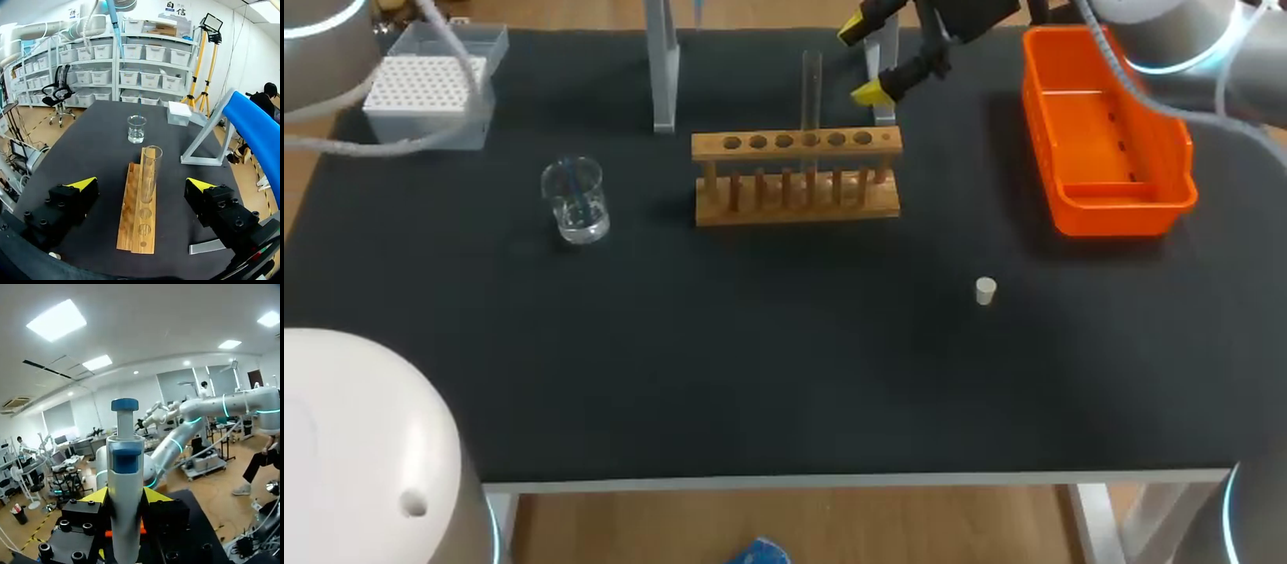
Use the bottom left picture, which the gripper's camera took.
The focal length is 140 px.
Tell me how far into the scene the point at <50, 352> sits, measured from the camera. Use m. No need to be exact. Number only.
1.7
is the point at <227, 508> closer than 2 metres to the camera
Yes
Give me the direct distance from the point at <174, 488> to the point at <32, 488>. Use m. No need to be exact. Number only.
2.5
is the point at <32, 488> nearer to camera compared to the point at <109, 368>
Yes
